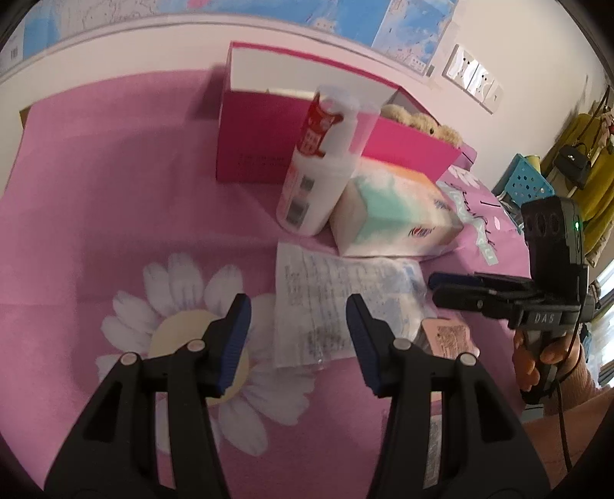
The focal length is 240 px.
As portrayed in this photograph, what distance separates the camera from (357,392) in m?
0.129

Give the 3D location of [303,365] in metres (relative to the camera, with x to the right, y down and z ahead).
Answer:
(0.004, 0.077, 0.133)

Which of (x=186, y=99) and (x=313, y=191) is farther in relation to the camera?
(x=186, y=99)

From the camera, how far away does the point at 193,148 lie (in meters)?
0.230

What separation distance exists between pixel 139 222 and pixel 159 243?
31mm

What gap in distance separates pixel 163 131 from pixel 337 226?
24.4 centimetres

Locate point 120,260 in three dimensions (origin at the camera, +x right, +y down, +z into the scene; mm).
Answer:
(-125, 14, 133)

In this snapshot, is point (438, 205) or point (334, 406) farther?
point (438, 205)

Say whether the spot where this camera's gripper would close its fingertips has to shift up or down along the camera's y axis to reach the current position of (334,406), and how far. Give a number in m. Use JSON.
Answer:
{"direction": "down", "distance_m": 0.069}

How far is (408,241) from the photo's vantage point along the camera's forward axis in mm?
185

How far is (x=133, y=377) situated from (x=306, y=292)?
11.0cm

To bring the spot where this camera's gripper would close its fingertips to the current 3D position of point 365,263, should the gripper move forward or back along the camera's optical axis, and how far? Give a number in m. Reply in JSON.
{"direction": "forward", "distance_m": 0.049}

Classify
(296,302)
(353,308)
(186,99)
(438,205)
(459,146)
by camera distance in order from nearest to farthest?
(353,308) → (296,302) → (438,205) → (459,146) → (186,99)

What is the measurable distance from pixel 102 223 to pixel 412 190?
26.4 cm

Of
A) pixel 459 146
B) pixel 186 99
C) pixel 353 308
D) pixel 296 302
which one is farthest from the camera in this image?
pixel 186 99

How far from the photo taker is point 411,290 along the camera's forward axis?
0.565 feet

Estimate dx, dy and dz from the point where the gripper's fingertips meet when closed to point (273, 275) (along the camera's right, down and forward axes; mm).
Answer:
(-17, -11, 34)

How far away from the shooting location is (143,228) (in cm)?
15.4

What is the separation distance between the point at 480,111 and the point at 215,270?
67.8 cm

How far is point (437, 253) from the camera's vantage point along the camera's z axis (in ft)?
0.715

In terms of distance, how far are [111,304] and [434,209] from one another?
0.261 metres

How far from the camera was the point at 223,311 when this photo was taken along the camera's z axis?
0.140m

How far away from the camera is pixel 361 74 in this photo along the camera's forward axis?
0.942 ft

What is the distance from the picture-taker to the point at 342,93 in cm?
12.5

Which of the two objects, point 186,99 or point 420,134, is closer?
point 420,134

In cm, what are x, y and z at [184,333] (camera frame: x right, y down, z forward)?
(-6.8, 5.6, 12.3)

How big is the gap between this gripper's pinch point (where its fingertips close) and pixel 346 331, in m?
0.039
